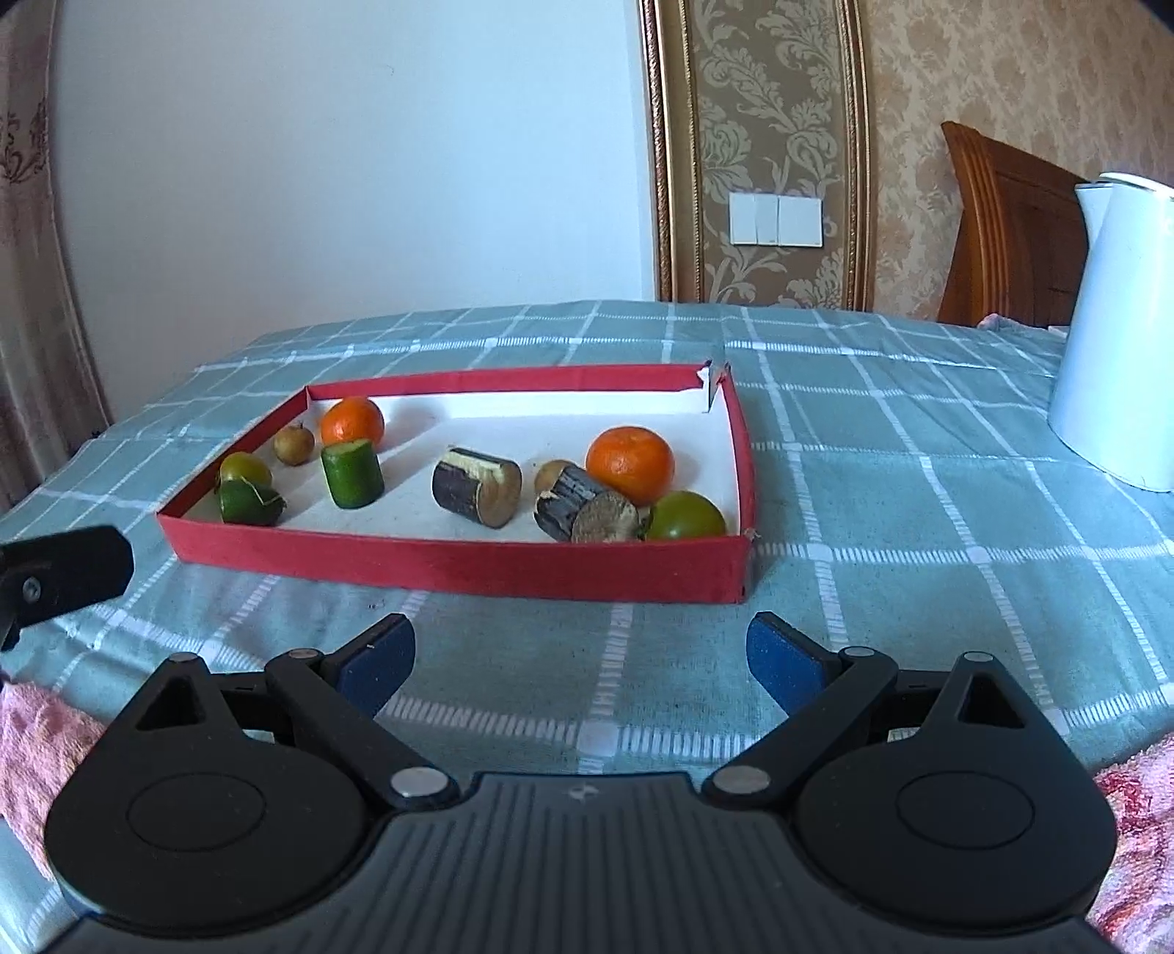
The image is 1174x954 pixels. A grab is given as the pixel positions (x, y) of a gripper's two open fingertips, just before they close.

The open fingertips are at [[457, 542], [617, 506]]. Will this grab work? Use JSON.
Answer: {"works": false, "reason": "slips"}

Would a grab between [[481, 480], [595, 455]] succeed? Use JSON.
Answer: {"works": false, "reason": "finger_hits_object"}

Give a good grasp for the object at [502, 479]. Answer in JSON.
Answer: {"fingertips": [[419, 516], [544, 491]]}

